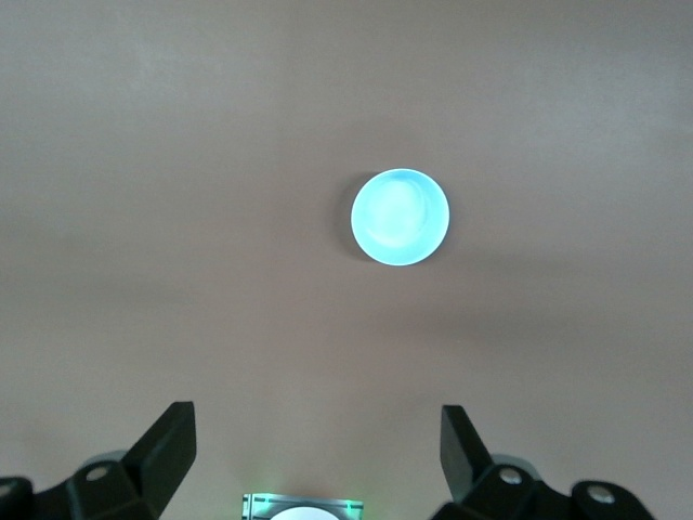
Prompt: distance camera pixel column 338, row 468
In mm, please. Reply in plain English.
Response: The camera is 672 millimeters from pixel column 338, row 468.

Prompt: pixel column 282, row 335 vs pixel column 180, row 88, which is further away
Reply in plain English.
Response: Looks like pixel column 282, row 335.

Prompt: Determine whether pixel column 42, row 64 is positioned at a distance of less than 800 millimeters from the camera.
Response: yes

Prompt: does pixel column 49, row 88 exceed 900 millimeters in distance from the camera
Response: no

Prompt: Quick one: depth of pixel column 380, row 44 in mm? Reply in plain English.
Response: That's 499 millimeters.

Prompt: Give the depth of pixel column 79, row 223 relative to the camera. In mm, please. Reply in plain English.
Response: Approximately 548 millimeters.

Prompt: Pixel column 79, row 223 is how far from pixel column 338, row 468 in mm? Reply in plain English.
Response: Looks like 526 millimeters.

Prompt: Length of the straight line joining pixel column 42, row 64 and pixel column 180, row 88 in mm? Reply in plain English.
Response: I'd say 162 millimeters.

